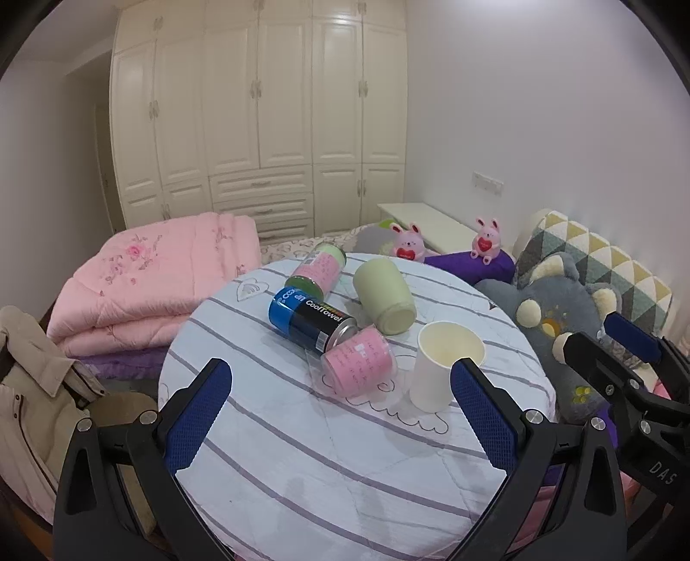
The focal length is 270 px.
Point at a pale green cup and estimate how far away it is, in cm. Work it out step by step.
Position in the image: (382, 289)
Edge pixels: (367, 261), (403, 332)
Size in pixels = sqrt((403 - 367)^2 + (332 - 261)^2) = 80 px
Actual size ≈ 12.1 cm
Depth = focal length * actual size / size in pixels = 270 * 12.1 / 80 = 40.8 cm
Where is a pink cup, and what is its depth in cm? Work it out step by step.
Position in the image: (362, 361)
Edge pixels: (331, 380), (389, 346)
Size in pixels = sqrt((389 - 331)^2 + (380 - 346)^2) = 67 px
Actual size ≈ 7.2 cm
Depth = focal length * actual size / size in pixels = 270 * 7.2 / 67 = 29.0 cm
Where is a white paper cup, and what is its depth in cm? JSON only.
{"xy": [444, 343], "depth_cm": 27.1}
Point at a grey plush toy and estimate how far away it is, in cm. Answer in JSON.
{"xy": [554, 306], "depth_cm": 62.0}
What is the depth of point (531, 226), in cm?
86.3
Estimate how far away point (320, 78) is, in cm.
151.7
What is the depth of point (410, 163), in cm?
198.1
